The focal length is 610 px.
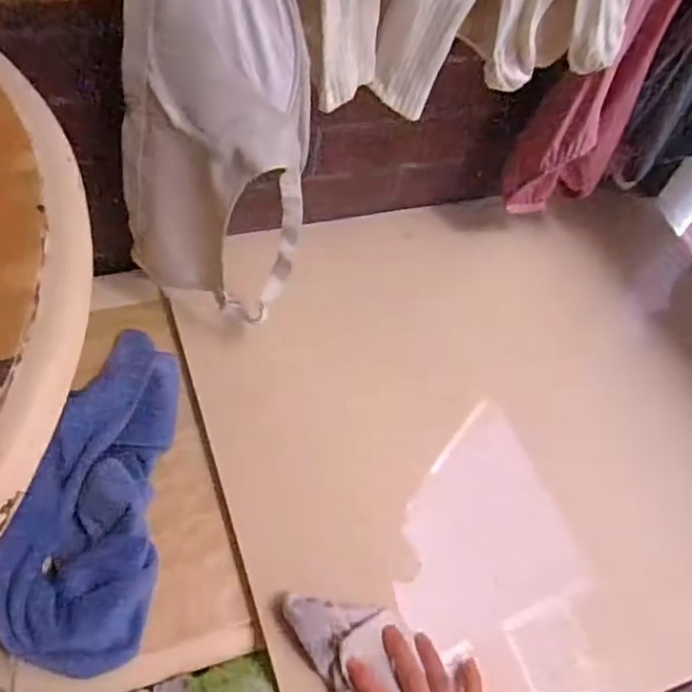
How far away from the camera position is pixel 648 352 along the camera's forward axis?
3.431 feet

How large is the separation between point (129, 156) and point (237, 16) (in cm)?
15.3

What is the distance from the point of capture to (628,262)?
1035 millimetres

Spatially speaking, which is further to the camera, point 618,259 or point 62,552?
point 618,259

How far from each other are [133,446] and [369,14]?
0.416 meters

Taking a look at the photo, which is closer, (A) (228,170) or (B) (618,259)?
(A) (228,170)

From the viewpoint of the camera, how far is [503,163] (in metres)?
0.761

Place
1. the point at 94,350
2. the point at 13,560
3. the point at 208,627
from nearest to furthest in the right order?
the point at 13,560 < the point at 208,627 < the point at 94,350

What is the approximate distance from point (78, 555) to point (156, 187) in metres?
0.330

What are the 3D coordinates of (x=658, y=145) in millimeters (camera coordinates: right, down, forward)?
(361, -231, 769)

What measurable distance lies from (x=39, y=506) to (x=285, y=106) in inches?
15.28

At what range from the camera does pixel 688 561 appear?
1052 mm

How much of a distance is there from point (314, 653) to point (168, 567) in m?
0.156

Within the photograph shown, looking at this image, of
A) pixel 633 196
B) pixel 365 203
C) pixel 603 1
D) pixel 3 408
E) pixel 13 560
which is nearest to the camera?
pixel 3 408

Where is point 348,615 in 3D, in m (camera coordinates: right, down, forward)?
(0.001, 0.220, 0.487)

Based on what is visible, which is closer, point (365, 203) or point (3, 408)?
point (3, 408)

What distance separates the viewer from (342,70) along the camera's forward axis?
529mm

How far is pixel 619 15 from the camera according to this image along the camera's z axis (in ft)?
1.941

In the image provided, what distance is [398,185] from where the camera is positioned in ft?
2.659

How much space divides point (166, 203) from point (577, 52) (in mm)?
403

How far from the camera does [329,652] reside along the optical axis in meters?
0.470

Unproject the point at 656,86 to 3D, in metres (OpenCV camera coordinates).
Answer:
(0.332, -0.278, 0.716)

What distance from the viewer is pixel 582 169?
2.516 ft
